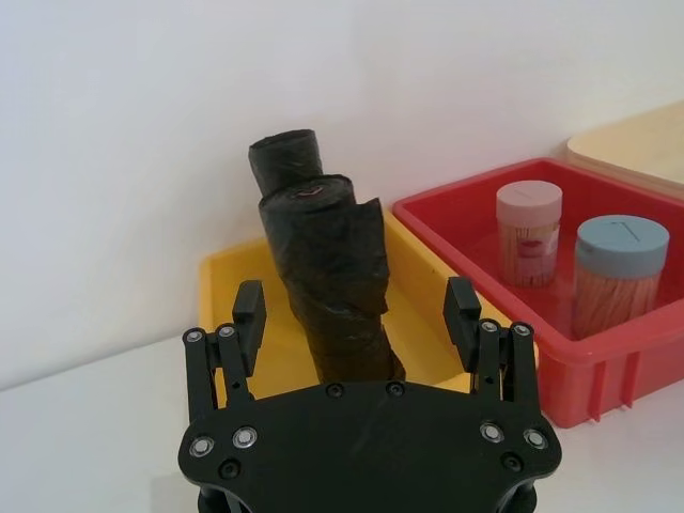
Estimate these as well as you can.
* **depth at the spot at [338, 465] (cm):** 9.6
* **the spot at [590, 348] depth estimate (cm):** 22.3
* **the spot at [332, 168] vs the spot at [346, 316] depth delta (cm):** 17.8
* **distance from the spot at [590, 348] to the spot at [332, 168] (cm):** 27.2
